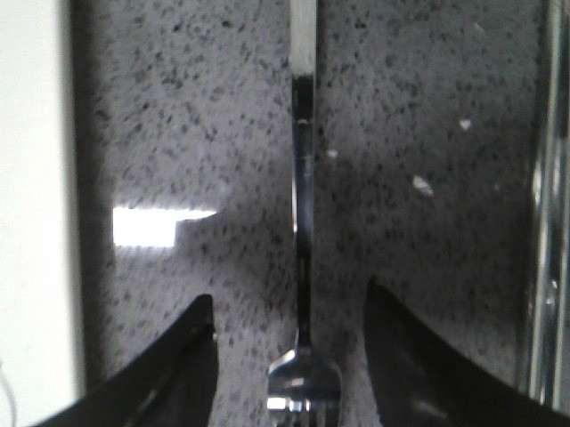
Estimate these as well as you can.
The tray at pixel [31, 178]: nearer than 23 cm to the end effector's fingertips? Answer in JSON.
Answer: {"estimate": true}
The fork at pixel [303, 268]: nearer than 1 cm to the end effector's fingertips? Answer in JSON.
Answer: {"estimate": false}
